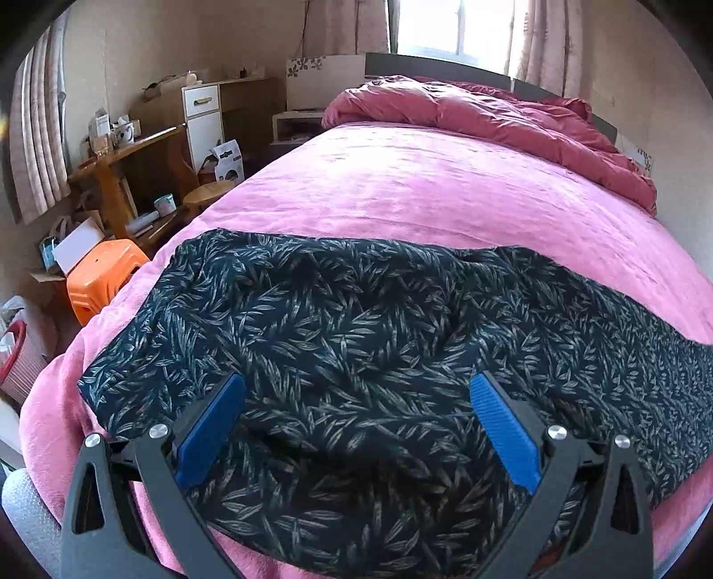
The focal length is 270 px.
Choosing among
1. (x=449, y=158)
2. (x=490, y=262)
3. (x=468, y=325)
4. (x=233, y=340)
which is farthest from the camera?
(x=449, y=158)

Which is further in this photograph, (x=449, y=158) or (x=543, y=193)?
(x=449, y=158)

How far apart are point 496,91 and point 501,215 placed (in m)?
1.559

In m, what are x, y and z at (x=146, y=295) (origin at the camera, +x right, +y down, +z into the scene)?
(-0.189, -0.003, 0.196)

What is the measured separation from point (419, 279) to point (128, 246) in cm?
83.5

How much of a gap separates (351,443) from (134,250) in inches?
33.43

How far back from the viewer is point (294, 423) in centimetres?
11.0

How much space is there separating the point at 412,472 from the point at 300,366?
76mm

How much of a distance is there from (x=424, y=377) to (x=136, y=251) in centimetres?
85.5

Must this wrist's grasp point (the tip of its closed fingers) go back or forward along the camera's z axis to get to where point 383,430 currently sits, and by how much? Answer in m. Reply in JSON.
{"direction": "back", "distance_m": 0.024}

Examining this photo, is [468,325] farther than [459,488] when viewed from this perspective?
Yes

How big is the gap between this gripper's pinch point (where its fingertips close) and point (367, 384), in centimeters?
1.2

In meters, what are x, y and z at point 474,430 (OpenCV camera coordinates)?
(0.056, 0.061, 0.109)

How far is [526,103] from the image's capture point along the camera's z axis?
3.422 feet

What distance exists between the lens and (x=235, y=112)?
134.6 cm

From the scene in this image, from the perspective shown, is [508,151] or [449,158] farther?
[508,151]

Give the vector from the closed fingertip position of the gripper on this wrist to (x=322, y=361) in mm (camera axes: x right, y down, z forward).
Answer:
(-17, -2, 10)

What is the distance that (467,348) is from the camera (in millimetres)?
166

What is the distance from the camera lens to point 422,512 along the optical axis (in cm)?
8.6

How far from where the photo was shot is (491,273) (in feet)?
0.679

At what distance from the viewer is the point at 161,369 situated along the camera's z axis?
124 mm

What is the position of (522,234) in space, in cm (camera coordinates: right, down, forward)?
(19.6, -7.6, 27.4)

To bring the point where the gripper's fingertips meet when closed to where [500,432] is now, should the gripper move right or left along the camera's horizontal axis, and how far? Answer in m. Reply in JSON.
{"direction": "right", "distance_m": 0.051}

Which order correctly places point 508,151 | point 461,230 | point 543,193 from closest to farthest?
1. point 461,230
2. point 543,193
3. point 508,151

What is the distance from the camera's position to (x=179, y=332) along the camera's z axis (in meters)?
0.139

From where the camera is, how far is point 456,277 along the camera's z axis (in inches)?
7.74

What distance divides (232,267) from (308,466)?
0.138 metres
